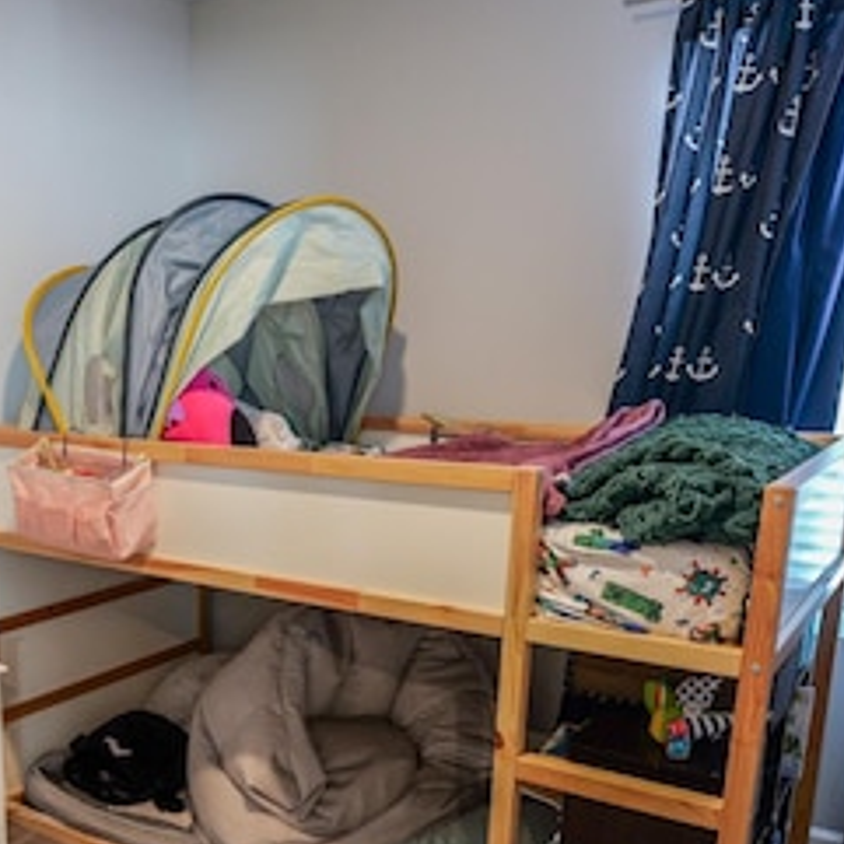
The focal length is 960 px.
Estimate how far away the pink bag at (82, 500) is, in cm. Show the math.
Endpoints: (12, 500), (155, 500)
Real size ~ 33.1 cm
Size in pixels = 155 - 12 = 143 px
Depth = focal length * real size / size in pixels = 960 * 33.1 / 143 = 222.2 cm
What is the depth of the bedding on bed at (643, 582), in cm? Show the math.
Endpoints: (540, 565), (749, 599)
Real size ~ 36.7 cm
Size in pixels = sqrt((749 - 540)**2 + (599 - 565)**2) = 212 px
Depth = focal length * real size / size in pixels = 960 * 36.7 / 212 = 166.2 cm
